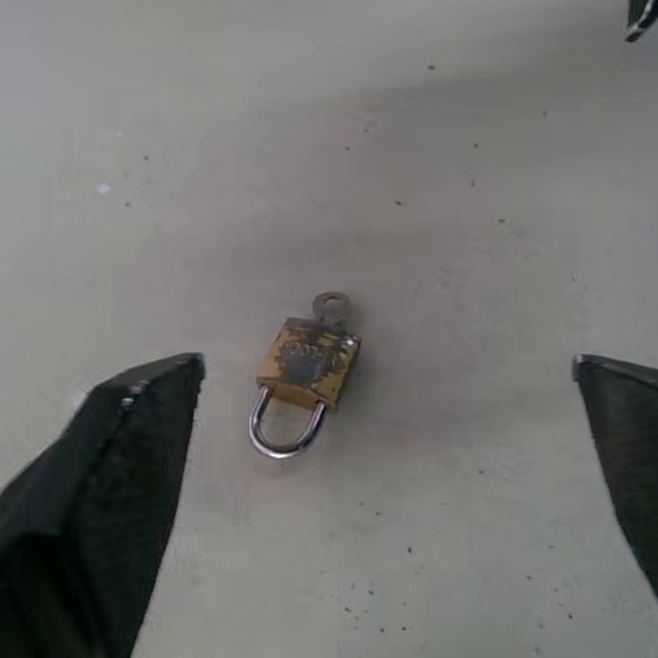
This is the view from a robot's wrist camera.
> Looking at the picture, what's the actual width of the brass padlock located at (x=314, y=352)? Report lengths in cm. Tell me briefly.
The brass padlock located at (x=314, y=352) is roughly 2.2 centimeters across.
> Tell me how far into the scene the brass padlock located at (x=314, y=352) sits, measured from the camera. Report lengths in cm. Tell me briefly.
The camera is separated from the brass padlock located at (x=314, y=352) by 14.8 centimeters.
